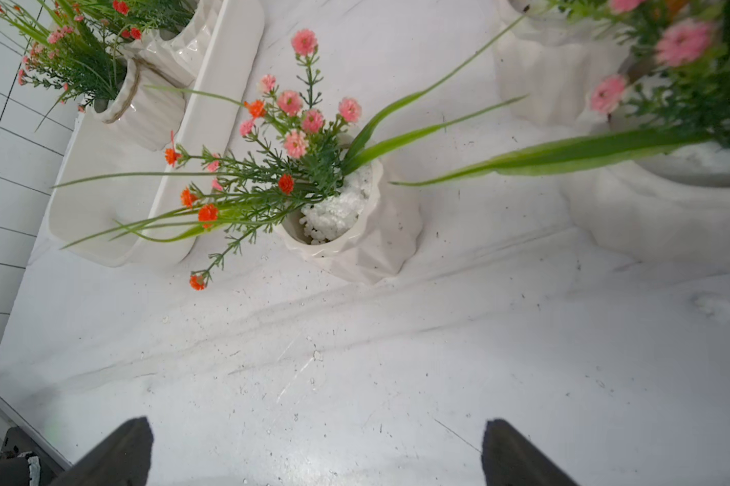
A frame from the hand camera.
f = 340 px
1. Is the closest approach of the TCP's axis to the potted gypsophila near [310, 189] within 1 cm? Reply YES or NO.
NO
